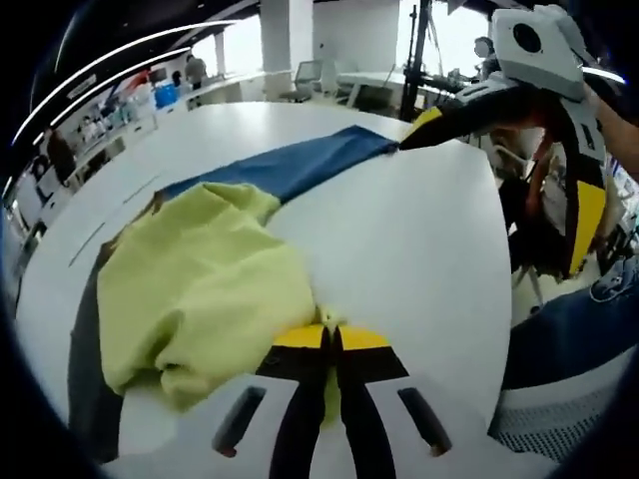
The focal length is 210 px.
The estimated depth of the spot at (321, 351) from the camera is 8.8cm.
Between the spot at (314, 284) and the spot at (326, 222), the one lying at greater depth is the spot at (326, 222).
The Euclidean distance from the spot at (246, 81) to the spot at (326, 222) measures 293.3cm.
